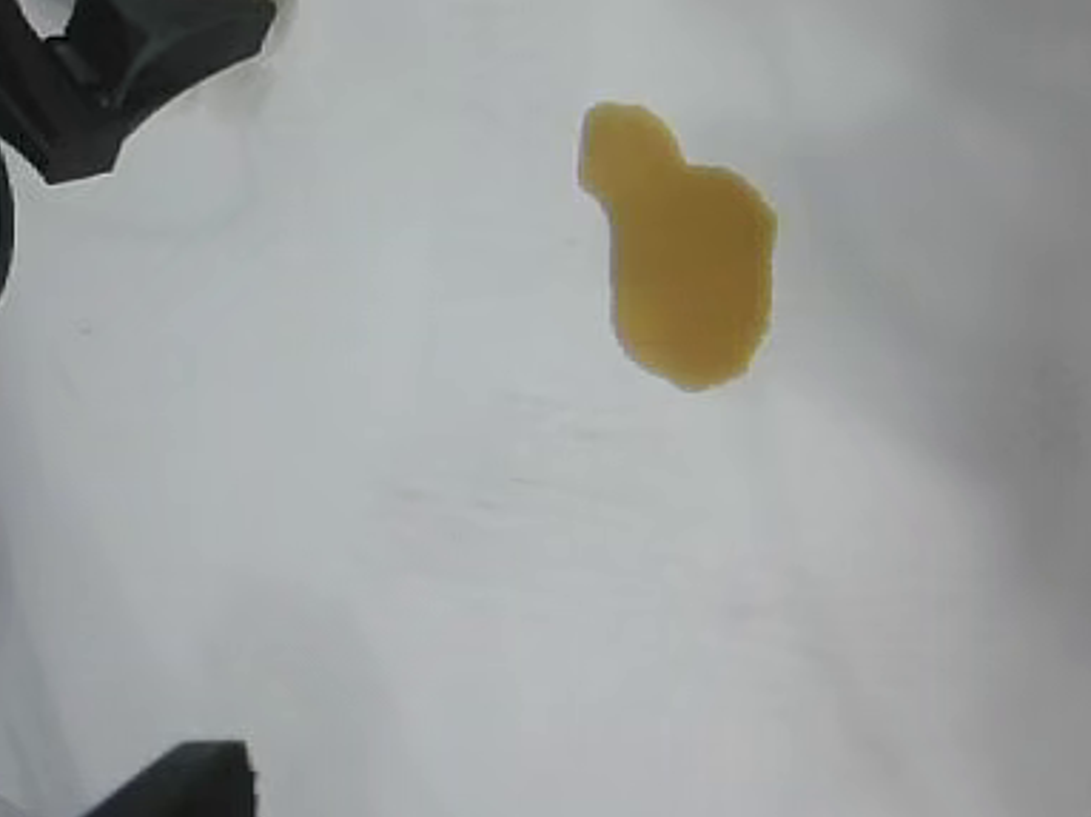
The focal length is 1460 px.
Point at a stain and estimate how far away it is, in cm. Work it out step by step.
Pixel: (687, 226)
Opposite edges: (658, 120), (722, 383)
Size in the image = sqrt((722 - 658)^2 + (383 - 120)^2) = 271 px
Physical size: about 6.7 cm
Depth = focal length * physical size / size in the image = 1460 * 6.7 / 271 = 36.1 cm
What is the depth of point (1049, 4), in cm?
28.9
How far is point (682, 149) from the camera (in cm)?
35.7
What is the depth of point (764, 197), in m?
0.34
